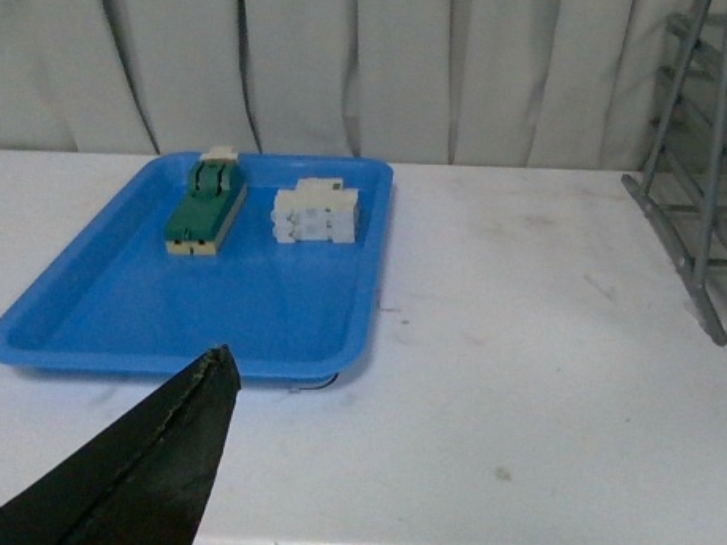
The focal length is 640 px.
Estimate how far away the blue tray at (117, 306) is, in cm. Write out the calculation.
Actual span ≈ 25.5 cm
Opposite edges: (59, 255), (377, 274)
Span in the image = √((377 − 59)² + (274 − 255)²) = 319 px
Distance from the camera = focal length × actual span / span in the image = 640 × 25.5 / 319 = 51.2 cm
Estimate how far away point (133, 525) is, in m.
0.07
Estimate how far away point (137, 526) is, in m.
0.07
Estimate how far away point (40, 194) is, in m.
0.66
